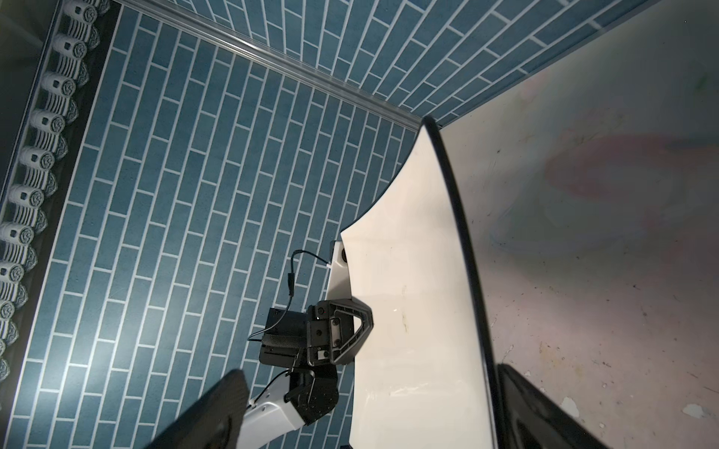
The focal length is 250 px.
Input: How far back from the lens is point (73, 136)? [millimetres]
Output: 566
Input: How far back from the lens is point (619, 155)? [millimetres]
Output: 300
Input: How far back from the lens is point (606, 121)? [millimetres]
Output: 323
